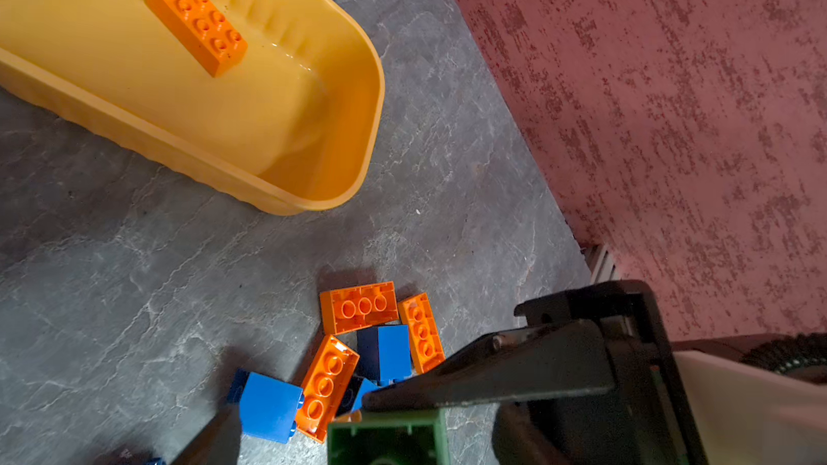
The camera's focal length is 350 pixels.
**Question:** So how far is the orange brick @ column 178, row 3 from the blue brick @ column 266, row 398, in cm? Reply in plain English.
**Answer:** A string stretched from the orange brick @ column 178, row 3 to the blue brick @ column 266, row 398 would measure 25.8 cm.

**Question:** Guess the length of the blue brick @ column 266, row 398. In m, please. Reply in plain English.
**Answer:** In real life, the blue brick @ column 266, row 398 is about 0.045 m long.

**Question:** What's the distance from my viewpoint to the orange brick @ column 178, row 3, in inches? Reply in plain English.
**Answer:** The orange brick @ column 178, row 3 appears at a camera distance of 9.5 in.

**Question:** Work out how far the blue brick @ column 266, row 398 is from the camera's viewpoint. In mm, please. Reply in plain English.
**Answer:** From the viewpoint of this photo, the blue brick @ column 266, row 398 is 217 mm away.

